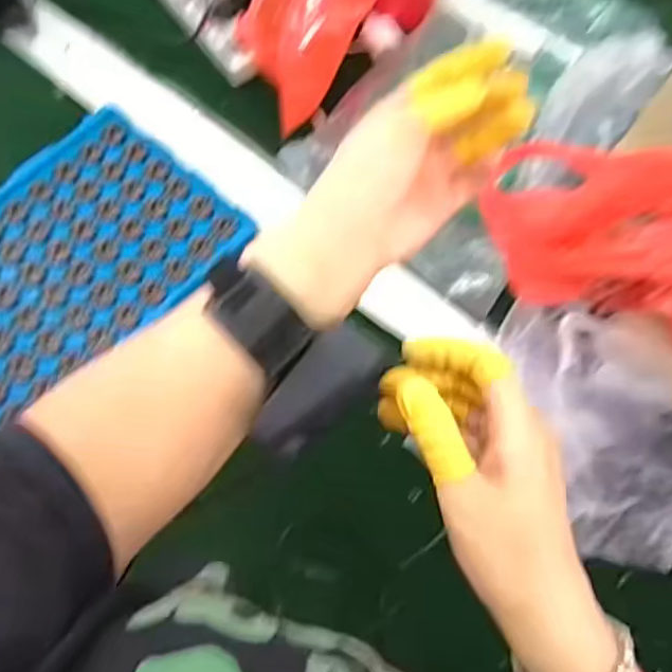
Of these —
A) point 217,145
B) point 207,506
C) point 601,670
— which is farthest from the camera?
point 217,145

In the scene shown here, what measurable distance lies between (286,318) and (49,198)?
0.560m

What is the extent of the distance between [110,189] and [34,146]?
0.426 feet

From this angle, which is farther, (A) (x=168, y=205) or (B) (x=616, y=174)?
(A) (x=168, y=205)

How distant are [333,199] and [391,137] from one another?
4.3 centimetres

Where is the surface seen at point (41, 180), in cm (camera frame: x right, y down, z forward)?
(-35.9, -19.0, 73.4)

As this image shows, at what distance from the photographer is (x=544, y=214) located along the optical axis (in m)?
0.571

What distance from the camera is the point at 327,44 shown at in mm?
718

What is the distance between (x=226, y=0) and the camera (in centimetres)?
82.1

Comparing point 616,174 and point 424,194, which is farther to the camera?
point 616,174

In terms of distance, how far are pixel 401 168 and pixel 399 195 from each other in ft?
0.043

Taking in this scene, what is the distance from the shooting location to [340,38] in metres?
0.714

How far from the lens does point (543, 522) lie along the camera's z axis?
27.9 centimetres

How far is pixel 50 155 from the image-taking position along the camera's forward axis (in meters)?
0.749

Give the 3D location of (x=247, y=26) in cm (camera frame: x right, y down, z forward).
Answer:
(-11.8, -40.8, 80.0)

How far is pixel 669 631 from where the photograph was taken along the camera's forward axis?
0.623 m

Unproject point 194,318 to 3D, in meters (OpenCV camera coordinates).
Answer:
(-0.070, -0.009, 0.303)

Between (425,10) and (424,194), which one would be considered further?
(425,10)

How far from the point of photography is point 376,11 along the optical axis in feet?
2.795

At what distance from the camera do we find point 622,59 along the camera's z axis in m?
0.675

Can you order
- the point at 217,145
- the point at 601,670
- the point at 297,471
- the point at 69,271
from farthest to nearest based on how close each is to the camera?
the point at 217,145
the point at 69,271
the point at 297,471
the point at 601,670

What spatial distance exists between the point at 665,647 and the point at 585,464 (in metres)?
0.187

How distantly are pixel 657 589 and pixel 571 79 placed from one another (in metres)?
0.534
